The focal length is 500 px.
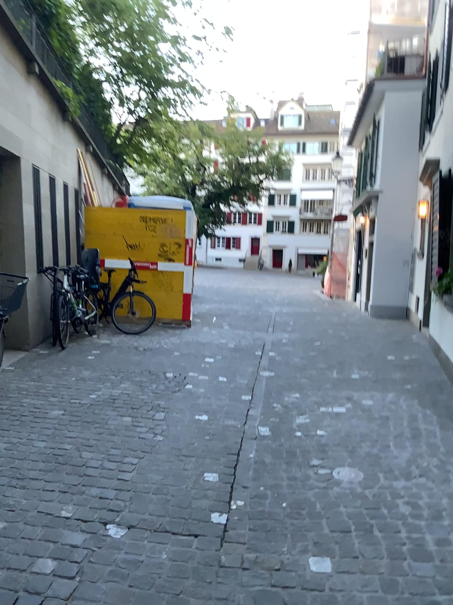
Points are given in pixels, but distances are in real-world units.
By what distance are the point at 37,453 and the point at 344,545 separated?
190 centimetres

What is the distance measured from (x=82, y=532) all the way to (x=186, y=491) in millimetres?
631

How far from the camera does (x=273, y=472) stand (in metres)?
3.02

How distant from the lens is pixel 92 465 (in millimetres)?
2980

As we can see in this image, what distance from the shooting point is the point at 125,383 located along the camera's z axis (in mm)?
4848

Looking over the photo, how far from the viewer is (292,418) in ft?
13.1

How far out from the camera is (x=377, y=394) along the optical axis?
4500 millimetres

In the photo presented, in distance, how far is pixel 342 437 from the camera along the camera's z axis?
11.6ft

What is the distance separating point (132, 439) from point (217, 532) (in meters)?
1.21

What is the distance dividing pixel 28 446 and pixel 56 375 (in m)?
1.77

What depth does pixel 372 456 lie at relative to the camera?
10.5ft

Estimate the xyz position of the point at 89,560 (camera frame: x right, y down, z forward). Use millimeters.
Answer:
(-568, 1102, 2098)

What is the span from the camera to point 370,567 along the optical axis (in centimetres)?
211

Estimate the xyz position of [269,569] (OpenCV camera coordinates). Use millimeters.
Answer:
(182, 1147, 2109)

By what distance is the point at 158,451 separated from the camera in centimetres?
326

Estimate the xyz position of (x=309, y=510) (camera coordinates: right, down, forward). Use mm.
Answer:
(428, 1098, 2574)
